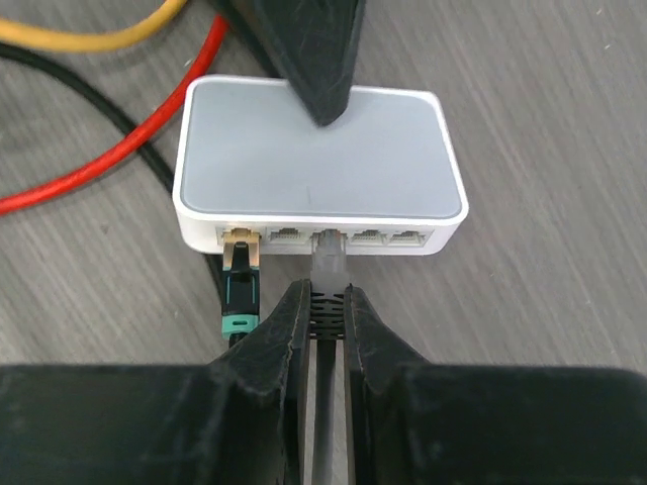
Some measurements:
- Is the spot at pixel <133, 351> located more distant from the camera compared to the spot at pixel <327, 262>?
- Yes.
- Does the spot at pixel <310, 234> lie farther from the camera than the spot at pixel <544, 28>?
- No.
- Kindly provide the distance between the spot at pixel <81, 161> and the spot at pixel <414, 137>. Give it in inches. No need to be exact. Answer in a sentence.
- It's about 5 inches.
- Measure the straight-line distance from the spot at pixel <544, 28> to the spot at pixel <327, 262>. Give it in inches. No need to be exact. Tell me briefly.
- 8 inches
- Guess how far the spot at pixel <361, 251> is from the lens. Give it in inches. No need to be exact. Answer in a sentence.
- I'd say 6 inches.
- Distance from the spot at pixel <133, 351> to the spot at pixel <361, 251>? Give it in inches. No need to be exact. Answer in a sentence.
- My estimate is 4 inches.
